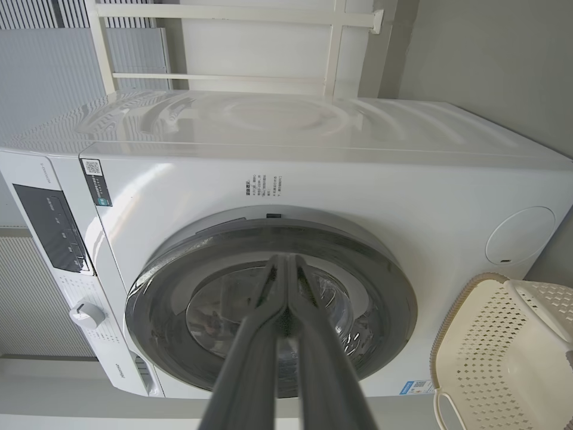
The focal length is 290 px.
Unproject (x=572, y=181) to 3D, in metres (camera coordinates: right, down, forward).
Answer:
(0.381, -0.045, 0.379)

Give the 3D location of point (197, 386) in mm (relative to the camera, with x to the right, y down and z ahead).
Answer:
(-174, 337, 559)

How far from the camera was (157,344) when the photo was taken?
0.476 meters

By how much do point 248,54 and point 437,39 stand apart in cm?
58.0

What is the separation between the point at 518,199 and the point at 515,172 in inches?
1.78

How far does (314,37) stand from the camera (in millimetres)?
970

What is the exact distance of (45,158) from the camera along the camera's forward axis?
0.340 m

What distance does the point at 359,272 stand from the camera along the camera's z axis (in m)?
0.394

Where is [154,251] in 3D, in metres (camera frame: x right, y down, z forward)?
(-0.191, 0.053, 0.416)

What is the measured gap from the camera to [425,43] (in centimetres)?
83.9

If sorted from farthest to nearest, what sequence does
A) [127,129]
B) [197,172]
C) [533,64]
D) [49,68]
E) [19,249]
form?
[19,249] > [49,68] > [533,64] > [127,129] > [197,172]

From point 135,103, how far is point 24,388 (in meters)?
1.937

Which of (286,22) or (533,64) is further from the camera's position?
(286,22)

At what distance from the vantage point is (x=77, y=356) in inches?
67.07

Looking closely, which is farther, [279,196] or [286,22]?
[286,22]

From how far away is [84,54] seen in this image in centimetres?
90.3

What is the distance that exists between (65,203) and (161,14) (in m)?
0.732

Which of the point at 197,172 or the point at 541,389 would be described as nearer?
the point at 197,172

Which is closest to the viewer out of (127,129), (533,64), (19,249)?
(127,129)

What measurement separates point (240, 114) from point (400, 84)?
74.0cm

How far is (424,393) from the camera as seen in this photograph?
0.702 meters

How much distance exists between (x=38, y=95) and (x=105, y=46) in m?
0.368

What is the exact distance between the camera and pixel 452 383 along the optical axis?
533mm
